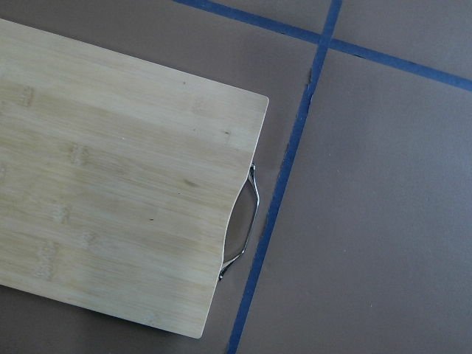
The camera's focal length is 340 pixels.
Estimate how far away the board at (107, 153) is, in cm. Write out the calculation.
True size ≈ 24.0 cm
Opposite edges: (66, 302), (135, 58)
Size in pixels = √((135 - 66)² + (302 - 58)²) = 254 px
Depth = focal length · true size / size in pixels = 340 · 24.0 / 254 = 32.1 cm
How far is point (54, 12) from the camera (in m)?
0.329
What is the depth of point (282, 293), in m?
0.340
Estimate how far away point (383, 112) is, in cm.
33.7
